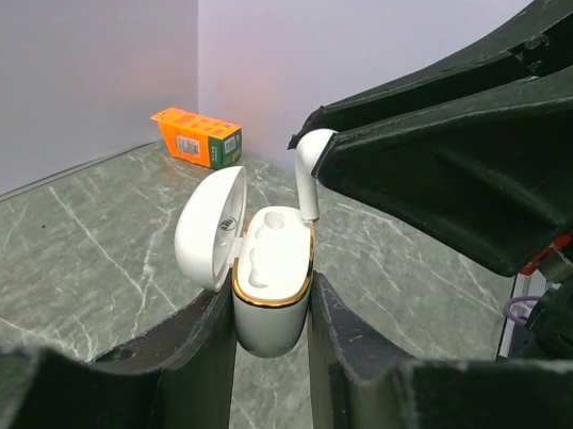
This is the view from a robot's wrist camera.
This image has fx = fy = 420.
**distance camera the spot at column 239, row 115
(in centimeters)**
I'd estimate 90.1 centimeters.

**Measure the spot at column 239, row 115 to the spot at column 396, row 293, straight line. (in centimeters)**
Around 52.6 centimeters, point to point.

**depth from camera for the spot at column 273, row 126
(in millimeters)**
Looks like 864 millimeters.

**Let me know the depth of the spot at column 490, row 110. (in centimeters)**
I'd estimate 11.1 centimeters.

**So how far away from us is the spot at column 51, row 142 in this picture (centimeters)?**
I'd say 71.2 centimeters.

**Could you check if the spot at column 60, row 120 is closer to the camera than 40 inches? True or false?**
true

